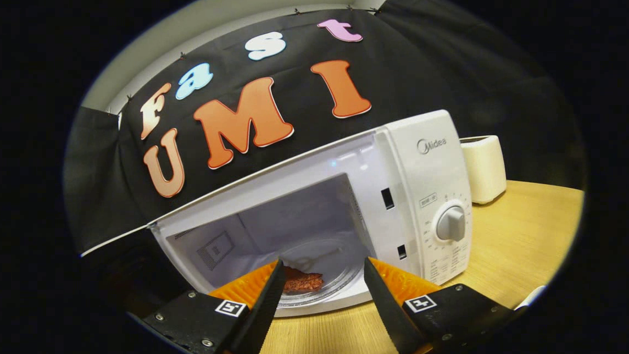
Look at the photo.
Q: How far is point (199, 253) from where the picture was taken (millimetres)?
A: 244 mm.
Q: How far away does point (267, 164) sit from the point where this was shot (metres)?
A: 0.596 m.
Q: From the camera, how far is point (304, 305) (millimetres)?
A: 198 mm.
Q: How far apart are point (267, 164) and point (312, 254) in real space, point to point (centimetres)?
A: 38.3 cm.
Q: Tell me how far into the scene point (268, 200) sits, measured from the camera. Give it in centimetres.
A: 16.7 cm.
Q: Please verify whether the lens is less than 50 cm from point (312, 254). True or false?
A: True.
